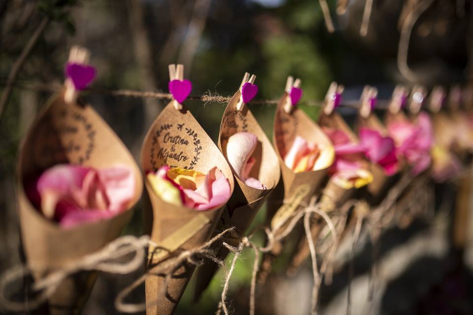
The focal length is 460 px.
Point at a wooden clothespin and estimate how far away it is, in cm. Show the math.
Position in the image: (78, 59)
Opposite edges: (68, 103), (81, 47)
Apparent size = sqrt((81 - 68)^2 + (103 - 47)^2) = 57 px
Actual size: about 3.6 cm
Depth = focal length * actual size / apparent size = 460 * 3.6 / 57 = 29.1 cm
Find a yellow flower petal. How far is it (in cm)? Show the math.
Position in the image: (353, 178)
Opposite edges: (333, 180), (372, 177)
Apparent size = sqrt((372 - 333)^2 + (180 - 177)^2) = 39 px
Actual size: about 3.9 cm
Depth = focal length * actual size / apparent size = 460 * 3.9 / 39 = 46.0 cm
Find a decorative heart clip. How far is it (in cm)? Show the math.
Position in the image: (78, 73)
Opposite edges: (72, 102), (82, 47)
Apparent size = sqrt((82 - 72)^2 + (102 - 47)^2) = 56 px
Actual size: about 3.5 cm
Depth = focal length * actual size / apparent size = 460 * 3.5 / 56 = 28.8 cm
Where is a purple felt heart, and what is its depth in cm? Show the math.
Position in the image: (80, 74)
Opposite edges: (65, 68), (93, 80)
Apparent size = sqrt((93 - 65)^2 + (80 - 68)^2) = 30 px
Actual size: about 1.9 cm
Depth = focal length * actual size / apparent size = 460 * 1.9 / 30 = 29.1 cm
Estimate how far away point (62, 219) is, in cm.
27.6
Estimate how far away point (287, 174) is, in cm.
39.2
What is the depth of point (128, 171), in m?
0.30
